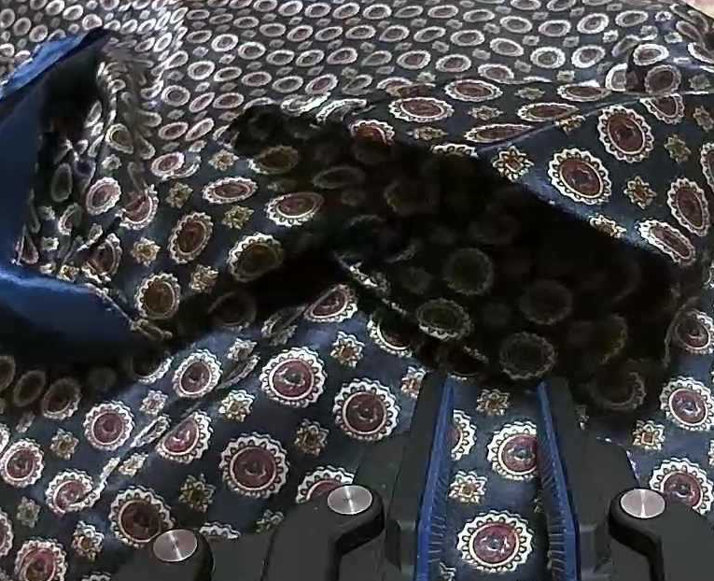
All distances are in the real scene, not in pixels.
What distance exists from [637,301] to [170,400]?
0.127 meters

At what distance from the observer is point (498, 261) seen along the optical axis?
0.490 ft

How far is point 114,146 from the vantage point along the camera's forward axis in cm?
21.4

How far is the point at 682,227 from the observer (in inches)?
4.58

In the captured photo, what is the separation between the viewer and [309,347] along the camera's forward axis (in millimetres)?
151

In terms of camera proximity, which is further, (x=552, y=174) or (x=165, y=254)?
(x=165, y=254)

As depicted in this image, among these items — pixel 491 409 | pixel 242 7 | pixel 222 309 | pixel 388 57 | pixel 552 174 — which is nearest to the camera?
pixel 552 174

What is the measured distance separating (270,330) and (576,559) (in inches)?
4.32

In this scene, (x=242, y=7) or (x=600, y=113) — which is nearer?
(x=600, y=113)

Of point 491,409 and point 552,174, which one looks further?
point 491,409

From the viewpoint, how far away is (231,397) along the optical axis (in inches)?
5.63

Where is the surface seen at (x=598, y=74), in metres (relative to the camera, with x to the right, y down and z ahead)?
(0.094, -0.086, 0.202)

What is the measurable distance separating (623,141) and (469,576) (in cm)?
10.4

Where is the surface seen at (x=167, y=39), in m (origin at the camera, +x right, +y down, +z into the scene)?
(-0.120, -0.143, 0.308)

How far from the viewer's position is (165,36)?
310mm

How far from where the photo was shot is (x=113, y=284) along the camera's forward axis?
0.169m

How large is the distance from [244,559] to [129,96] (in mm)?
229

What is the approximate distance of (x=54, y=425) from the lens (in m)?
0.152

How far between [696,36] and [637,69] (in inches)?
2.09

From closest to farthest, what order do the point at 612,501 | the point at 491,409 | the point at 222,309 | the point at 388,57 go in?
the point at 612,501 → the point at 491,409 → the point at 222,309 → the point at 388,57

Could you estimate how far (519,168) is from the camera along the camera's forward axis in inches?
4.65

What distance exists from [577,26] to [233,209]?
0.181 meters

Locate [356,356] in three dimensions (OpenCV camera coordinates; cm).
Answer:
(-0.1, 1.7, 14.8)
